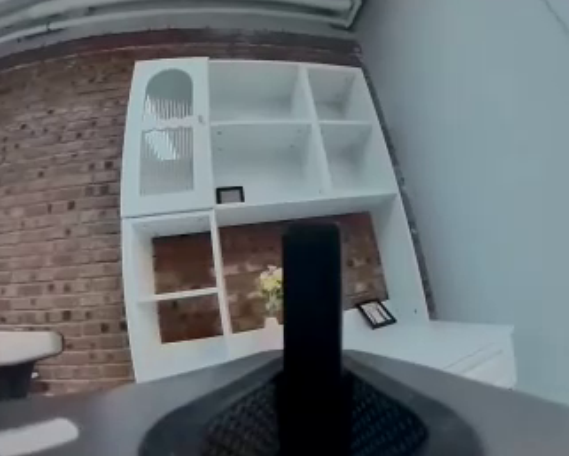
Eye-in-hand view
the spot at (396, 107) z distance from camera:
1.30 m
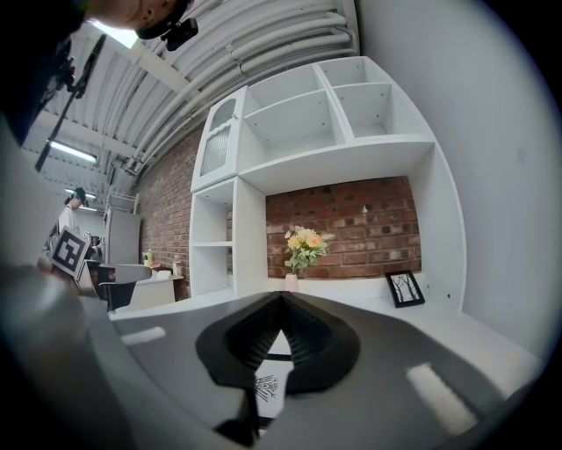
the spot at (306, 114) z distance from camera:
0.50 m
